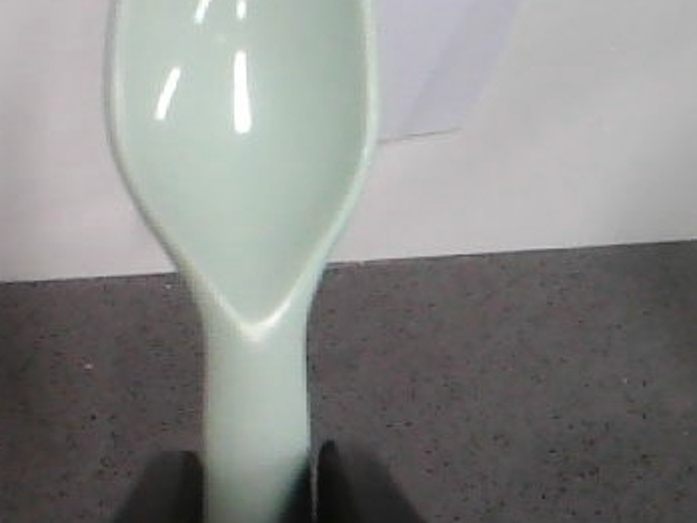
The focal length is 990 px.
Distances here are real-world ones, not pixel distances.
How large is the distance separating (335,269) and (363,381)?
0.092m

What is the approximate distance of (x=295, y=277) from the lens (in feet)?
0.384

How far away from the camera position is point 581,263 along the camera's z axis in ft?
2.300

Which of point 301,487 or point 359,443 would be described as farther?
point 359,443

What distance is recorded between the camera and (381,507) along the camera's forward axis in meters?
0.099

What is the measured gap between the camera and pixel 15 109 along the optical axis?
0.481 meters

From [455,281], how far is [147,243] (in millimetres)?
207

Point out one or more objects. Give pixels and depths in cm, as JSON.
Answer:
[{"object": "mint-white spoon", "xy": [241, 89], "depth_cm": 12.8}]

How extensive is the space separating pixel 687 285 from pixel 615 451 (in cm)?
17.5

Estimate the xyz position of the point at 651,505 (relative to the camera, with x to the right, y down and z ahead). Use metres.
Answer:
(0.167, 0.136, 0.567)

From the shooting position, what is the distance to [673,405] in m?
0.627

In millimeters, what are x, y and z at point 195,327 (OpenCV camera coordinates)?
(-90, 39, 575)

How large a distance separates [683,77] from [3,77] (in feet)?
1.308

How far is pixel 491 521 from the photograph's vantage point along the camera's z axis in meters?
0.532

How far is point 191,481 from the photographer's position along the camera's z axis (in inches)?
4.07

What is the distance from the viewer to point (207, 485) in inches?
4.18

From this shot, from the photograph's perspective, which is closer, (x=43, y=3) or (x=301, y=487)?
(x=301, y=487)

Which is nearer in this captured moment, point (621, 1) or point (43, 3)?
point (43, 3)
